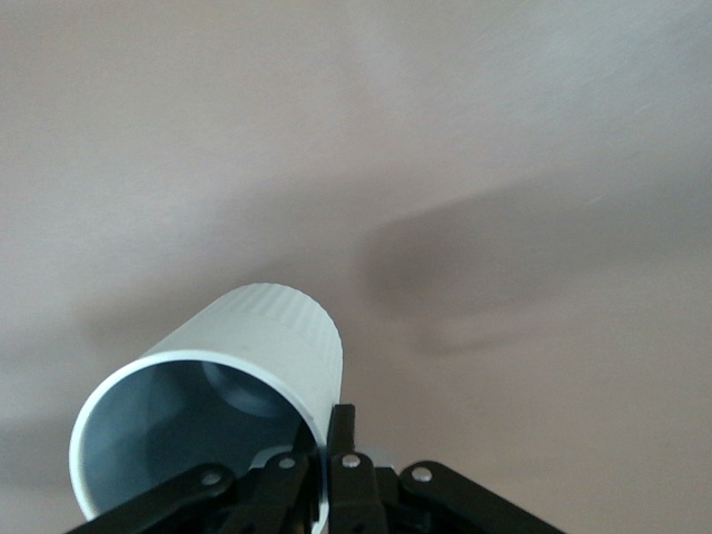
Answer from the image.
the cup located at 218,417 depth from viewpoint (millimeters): 202
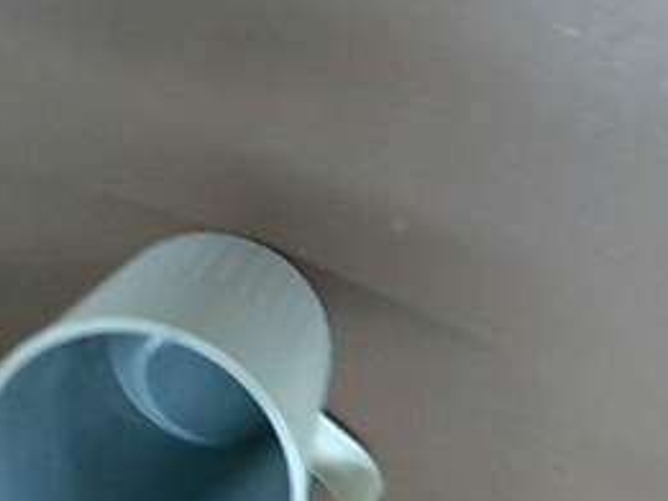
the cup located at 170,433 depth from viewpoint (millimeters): 327
